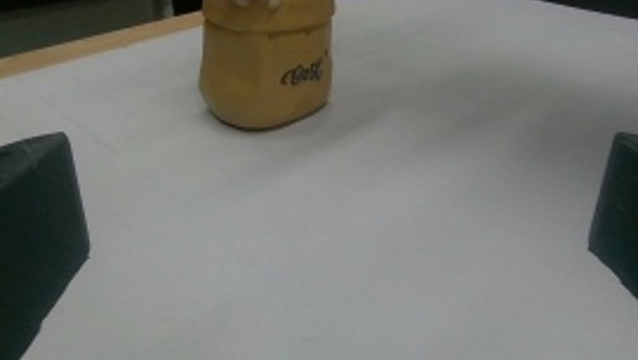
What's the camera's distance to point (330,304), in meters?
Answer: 0.197 m
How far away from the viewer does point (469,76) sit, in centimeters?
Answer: 39.0 cm
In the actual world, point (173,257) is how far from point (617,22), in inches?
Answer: 19.8 in
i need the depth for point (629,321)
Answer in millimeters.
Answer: 195 mm
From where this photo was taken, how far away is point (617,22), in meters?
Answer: 0.511 m
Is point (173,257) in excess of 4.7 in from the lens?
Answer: yes
